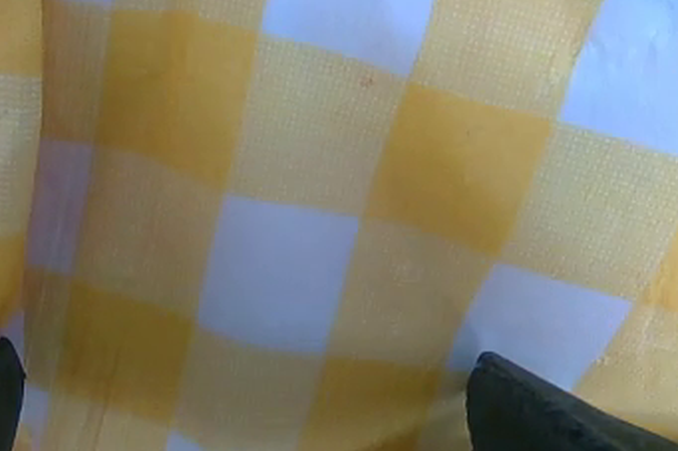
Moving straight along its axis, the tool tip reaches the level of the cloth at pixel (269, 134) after 2.1 cm.
